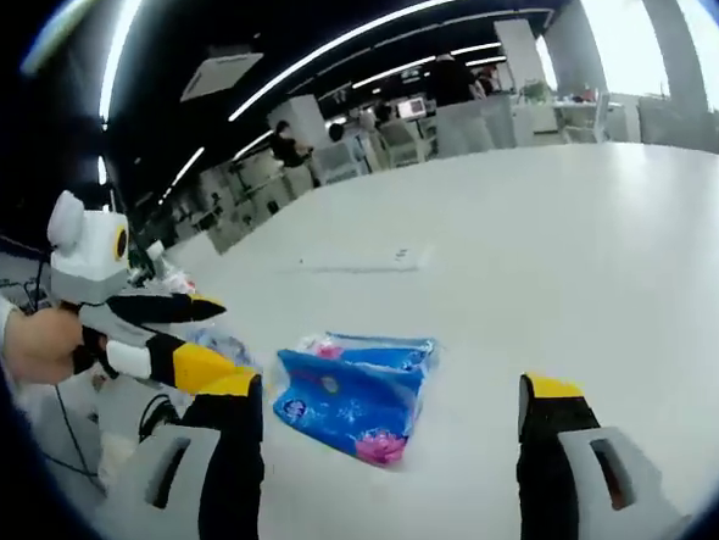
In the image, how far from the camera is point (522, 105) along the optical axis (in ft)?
7.403

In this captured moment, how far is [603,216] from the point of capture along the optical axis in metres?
0.229

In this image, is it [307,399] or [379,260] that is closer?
[307,399]

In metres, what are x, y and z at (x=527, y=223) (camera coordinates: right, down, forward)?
(0.229, -0.063, 0.296)

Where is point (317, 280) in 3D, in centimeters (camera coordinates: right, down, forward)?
(-6.5, 1.7, 39.2)

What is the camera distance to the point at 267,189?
14.394 feet

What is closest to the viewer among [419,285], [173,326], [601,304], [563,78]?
[601,304]

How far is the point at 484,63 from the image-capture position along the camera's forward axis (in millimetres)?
3423

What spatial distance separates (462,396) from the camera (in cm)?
16.0

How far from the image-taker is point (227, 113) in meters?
3.918

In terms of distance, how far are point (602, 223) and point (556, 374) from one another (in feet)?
0.789

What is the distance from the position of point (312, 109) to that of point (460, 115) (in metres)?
4.272

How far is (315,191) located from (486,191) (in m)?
0.822

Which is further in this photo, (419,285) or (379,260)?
(379,260)

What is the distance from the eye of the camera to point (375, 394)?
0.174 metres

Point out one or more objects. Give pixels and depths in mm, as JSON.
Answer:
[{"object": "power strip", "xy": [352, 266], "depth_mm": 388}, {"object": "packet", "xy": [352, 394], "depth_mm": 186}]

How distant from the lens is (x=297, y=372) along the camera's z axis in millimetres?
210

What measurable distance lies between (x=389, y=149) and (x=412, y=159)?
0.979 ft
